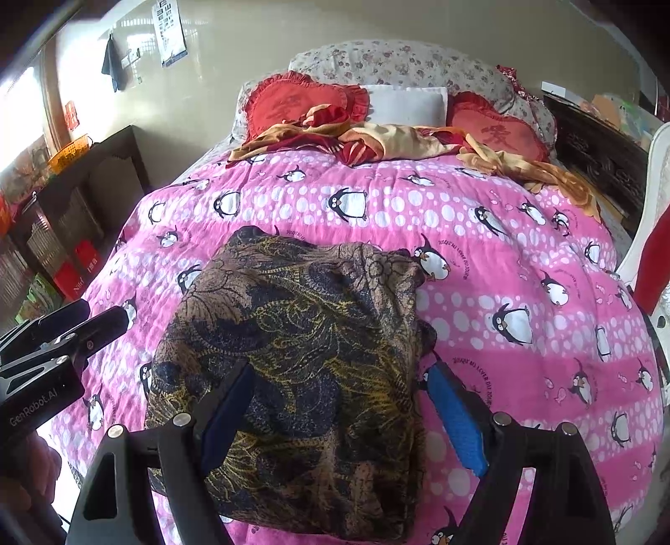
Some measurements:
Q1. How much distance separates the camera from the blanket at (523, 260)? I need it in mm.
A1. 270 mm

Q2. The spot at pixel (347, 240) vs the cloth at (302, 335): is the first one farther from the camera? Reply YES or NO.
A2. YES

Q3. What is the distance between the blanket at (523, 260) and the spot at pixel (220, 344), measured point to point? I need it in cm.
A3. 35.4 cm

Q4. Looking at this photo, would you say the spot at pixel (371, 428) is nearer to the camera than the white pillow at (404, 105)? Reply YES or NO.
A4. YES

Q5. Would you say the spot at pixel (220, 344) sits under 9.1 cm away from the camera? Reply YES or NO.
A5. NO

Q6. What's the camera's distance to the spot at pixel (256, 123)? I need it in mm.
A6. 714 mm

